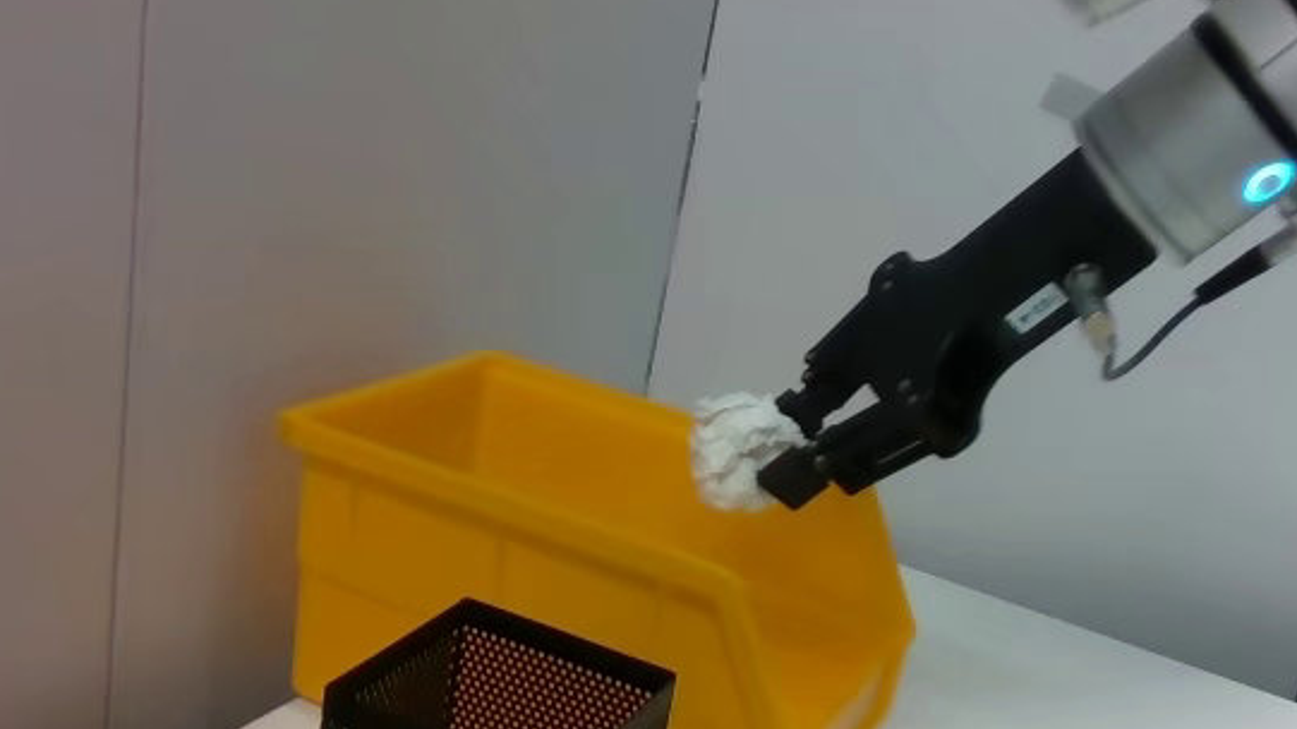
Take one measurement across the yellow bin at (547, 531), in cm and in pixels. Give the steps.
Real span ≈ 23.8 cm
Edges: (304, 473), (879, 721)
Span in the image = sqrt((879 - 304)^2 + (721 - 473)^2) = 626 px
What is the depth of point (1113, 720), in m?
0.685
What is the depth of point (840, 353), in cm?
48.3
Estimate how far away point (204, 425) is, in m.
0.530
